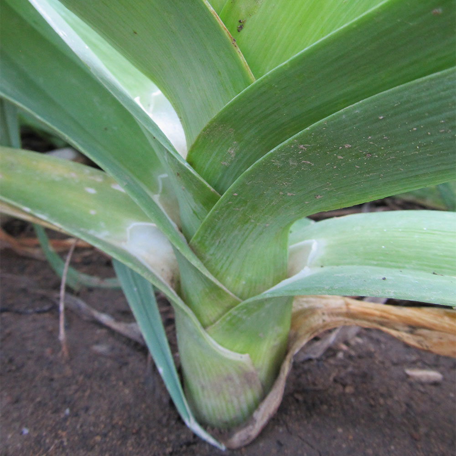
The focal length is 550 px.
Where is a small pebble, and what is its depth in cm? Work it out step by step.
Pixel: (424, 375)
Edges: (405, 372), (443, 378)
Size in the image = √((443 - 405)² + (378 - 372)²) = 38 px
Actual size ≈ 1.4 cm
Depth = focal length × actual size / size in the image = 550 × 1.4 / 38 = 20.3 cm
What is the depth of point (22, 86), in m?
0.17
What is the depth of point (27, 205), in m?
0.17
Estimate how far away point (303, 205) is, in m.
0.14
